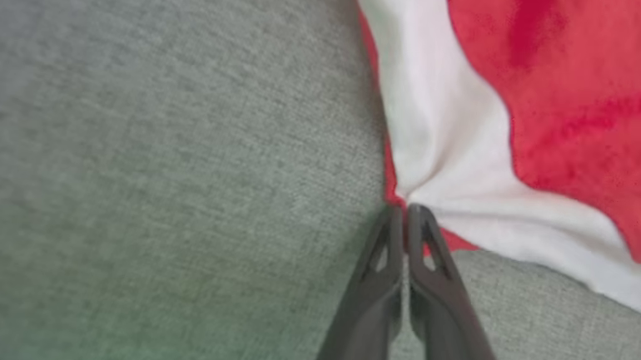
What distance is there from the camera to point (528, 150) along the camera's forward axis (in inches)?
4.63

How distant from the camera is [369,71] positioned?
10.6cm

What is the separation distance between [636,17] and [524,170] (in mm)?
71

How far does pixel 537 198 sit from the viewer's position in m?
0.115

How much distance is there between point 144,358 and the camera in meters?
0.087

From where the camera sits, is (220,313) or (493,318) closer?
(220,313)

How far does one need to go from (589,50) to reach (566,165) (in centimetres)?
3.9

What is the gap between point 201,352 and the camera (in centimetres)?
9.0

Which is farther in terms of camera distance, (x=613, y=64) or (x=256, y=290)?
(x=613, y=64)

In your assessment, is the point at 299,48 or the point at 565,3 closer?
the point at 299,48

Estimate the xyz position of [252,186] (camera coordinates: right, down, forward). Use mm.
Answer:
(-15, 1, 93)

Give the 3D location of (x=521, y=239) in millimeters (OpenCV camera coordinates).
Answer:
(60, 18, 115)

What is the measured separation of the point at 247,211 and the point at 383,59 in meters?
0.051

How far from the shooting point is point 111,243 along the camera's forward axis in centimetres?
8.6

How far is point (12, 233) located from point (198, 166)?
0.111ft

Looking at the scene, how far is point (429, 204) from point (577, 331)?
0.236ft

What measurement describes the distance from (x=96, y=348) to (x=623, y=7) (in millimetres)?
176

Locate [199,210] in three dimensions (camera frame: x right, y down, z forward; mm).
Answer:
(-25, 6, 90)

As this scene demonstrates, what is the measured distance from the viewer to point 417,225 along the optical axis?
9.6 cm

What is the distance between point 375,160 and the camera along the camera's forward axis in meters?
0.103

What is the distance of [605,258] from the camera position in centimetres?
12.2
